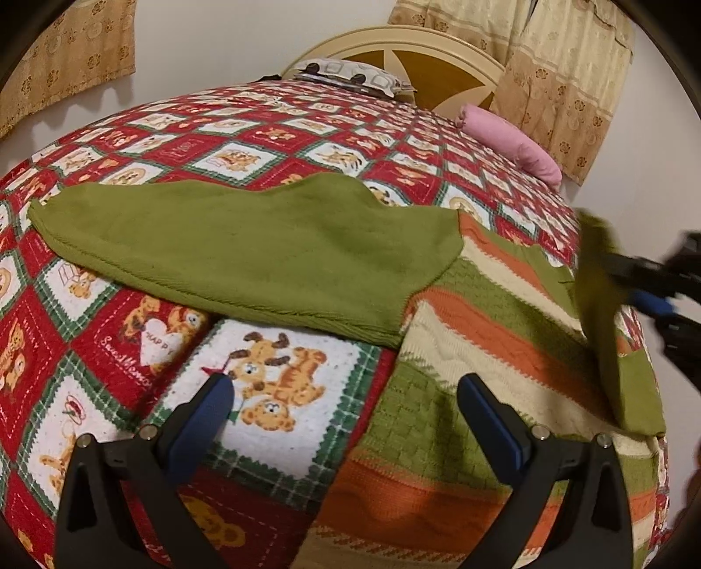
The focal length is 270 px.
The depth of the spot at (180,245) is 14.8 centimetres.
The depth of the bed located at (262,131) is 30.4 centimetres.
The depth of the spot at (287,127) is 33.2 centimetres.
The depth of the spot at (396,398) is 10.3 centimetres.
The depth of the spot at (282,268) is 15.2 centimetres.
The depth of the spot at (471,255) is 20.9 centimetres.
